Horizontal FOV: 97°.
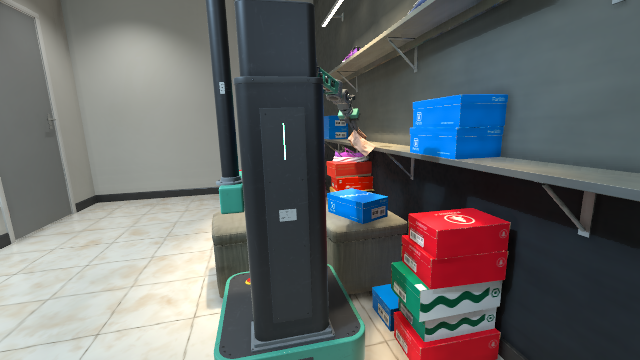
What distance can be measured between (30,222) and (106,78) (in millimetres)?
1817

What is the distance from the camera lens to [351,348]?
860mm

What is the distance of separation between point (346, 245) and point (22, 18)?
3.631 m

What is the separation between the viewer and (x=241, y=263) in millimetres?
1459

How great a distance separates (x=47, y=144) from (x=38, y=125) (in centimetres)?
19.9

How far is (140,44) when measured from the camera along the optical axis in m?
3.448

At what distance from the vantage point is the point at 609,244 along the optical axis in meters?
0.737

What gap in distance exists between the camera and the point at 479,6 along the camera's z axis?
107.1 cm

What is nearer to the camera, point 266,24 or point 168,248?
point 266,24

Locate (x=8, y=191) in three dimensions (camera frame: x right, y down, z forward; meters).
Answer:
(-2.588, 0.096, 2.375)

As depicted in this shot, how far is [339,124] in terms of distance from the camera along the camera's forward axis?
2.707 m

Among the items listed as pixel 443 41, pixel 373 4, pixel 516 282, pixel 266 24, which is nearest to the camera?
pixel 266 24

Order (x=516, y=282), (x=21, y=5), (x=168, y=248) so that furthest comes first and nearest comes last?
(x=21, y=5), (x=168, y=248), (x=516, y=282)

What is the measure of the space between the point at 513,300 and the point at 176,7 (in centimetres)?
426.9

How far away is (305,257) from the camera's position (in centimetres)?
80.9

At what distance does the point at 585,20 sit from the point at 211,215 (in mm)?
2980

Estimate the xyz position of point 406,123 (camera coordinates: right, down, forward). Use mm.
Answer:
(508, -332, 1680)

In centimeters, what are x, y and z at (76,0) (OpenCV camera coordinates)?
(-275.9, -203.4, 323.9)

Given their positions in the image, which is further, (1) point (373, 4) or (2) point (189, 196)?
(2) point (189, 196)

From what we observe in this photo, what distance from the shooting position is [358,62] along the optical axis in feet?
6.728

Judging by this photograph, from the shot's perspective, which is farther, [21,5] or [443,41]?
[21,5]

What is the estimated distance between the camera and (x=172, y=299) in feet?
4.984

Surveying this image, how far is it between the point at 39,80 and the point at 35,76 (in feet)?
0.177
